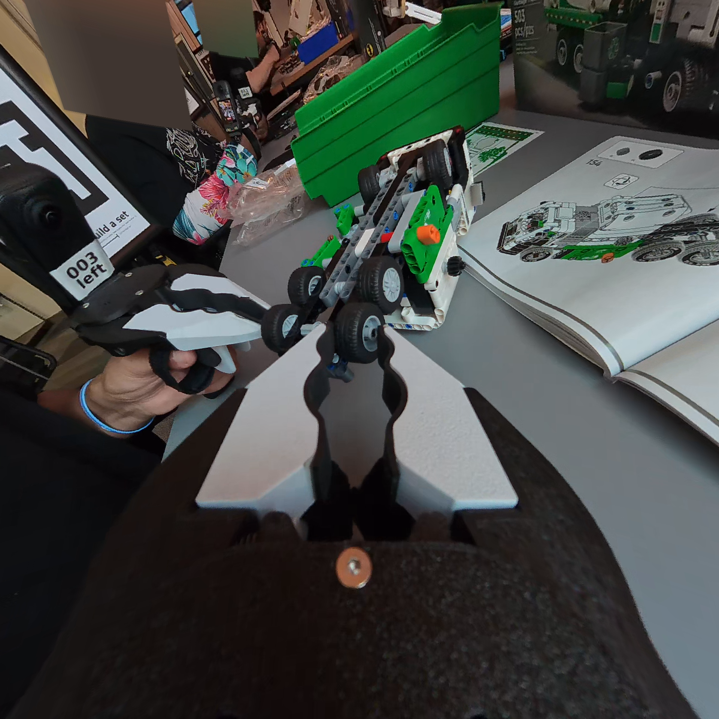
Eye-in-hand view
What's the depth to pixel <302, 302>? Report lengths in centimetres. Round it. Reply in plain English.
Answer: The camera depth at pixel <302, 302> is 18 centimetres.
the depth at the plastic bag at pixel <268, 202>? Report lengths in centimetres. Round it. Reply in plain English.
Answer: The distance from the camera to the plastic bag at pixel <268, 202> is 51 centimetres.
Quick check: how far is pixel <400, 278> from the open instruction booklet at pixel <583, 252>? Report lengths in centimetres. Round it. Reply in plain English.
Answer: The 3D distance between pixel <400, 278> and the open instruction booklet at pixel <583, 252> comes to 14 centimetres.
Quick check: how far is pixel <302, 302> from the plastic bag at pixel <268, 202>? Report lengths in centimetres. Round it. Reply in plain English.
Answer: Between pixel <302, 302> and the plastic bag at pixel <268, 202>, the distance is 42 centimetres.
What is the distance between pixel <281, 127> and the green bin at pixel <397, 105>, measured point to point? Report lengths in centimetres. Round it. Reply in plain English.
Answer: The distance from pixel <281, 127> to the green bin at pixel <397, 105> is 94 centimetres.
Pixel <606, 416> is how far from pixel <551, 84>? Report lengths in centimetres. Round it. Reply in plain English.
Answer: The vector from pixel <551, 84> to pixel <606, 416> has a length of 38 centimetres.
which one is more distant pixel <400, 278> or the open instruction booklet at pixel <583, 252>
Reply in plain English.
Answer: Given pixel <400, 278> and the open instruction booklet at pixel <583, 252>, the farther one from the lens is the open instruction booklet at pixel <583, 252>.
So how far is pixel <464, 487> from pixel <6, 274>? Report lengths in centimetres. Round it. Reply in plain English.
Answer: The distance from pixel <464, 487> to pixel <6, 274> is 517 centimetres.
